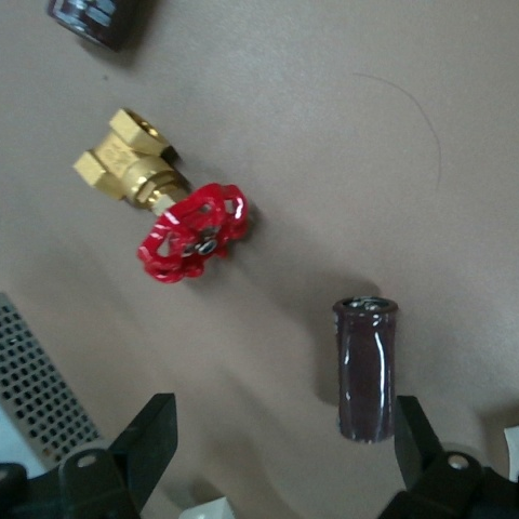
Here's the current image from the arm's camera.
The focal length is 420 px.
- If a robot misplaced the red-handled valve at (191, 233) onto the brown electrolytic capacitor at (364, 319)'s location, which direction in the image fixes it, left or right? Return JSON.
- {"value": "left"}
- To make the red-handled valve at (191, 233) bump the brown electrolytic capacitor at (364, 319) by a sideways shove, should the shove go leftward or rightward, as the camera sees it? Return JSON.
- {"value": "rightward"}
- Quick one, camera's view: which side of the dark brown capacitor at (103, 22) is farther from the gripper, right or left? Return JSON.
- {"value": "left"}
